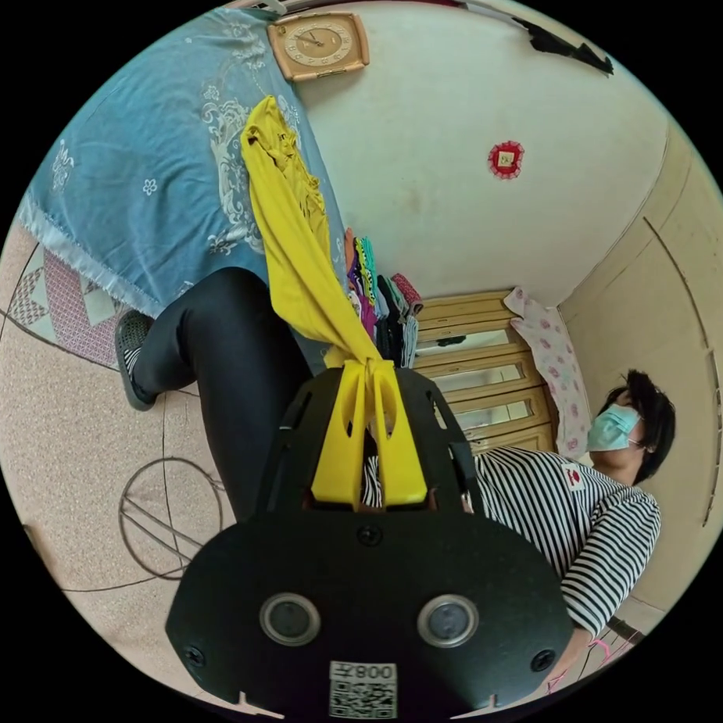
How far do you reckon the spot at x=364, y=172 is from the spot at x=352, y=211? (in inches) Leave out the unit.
14.4
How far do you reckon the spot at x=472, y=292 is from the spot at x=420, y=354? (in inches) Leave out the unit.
47.5
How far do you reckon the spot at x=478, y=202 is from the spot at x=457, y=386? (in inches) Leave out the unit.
77.6
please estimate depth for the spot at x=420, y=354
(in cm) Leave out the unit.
262.4
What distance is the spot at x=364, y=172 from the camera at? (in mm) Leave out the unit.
1244
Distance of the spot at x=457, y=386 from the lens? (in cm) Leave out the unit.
246.3
